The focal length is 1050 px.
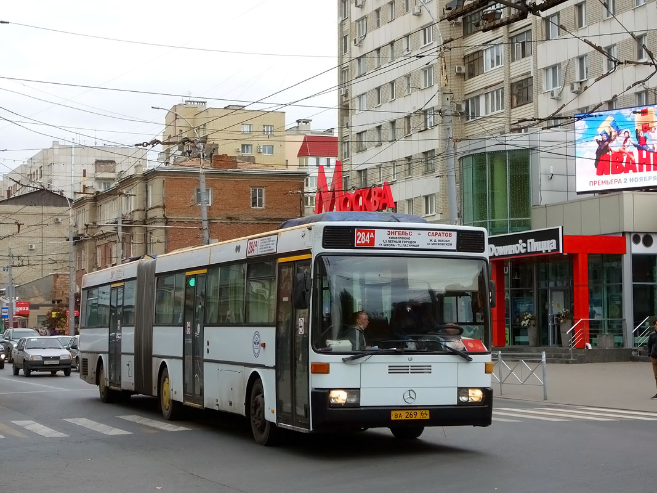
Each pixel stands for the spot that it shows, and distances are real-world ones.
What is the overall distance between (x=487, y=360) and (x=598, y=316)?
28307mm

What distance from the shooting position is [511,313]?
44.9m

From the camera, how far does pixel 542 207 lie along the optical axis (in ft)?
145

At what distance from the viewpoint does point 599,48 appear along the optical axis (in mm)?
22340

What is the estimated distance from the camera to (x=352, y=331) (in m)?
12.3

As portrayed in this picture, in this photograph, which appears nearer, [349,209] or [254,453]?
[254,453]

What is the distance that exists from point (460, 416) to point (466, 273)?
1.76 metres

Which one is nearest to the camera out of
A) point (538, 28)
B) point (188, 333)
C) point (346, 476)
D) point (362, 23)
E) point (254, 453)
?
point (346, 476)

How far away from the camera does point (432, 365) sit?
12.4m

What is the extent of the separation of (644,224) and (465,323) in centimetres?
2818

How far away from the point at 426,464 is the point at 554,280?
32324 mm

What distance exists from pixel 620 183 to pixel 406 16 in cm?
2246

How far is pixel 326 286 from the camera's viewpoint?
1240cm

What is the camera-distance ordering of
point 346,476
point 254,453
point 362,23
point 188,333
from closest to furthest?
point 346,476, point 254,453, point 188,333, point 362,23

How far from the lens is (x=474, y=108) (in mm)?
57046

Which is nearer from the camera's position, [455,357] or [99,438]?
[455,357]

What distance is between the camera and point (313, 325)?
1233cm

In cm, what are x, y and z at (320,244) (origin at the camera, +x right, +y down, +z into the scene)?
(-10, -2, 1257)

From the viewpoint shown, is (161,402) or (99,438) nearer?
(99,438)

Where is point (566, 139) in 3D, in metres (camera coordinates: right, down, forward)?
(10.38, -4.66, 45.59)

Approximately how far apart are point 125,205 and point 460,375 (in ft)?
219

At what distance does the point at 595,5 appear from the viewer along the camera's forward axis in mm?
46303

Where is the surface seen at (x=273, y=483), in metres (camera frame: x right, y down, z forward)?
(-0.55, 2.39, 10.57)
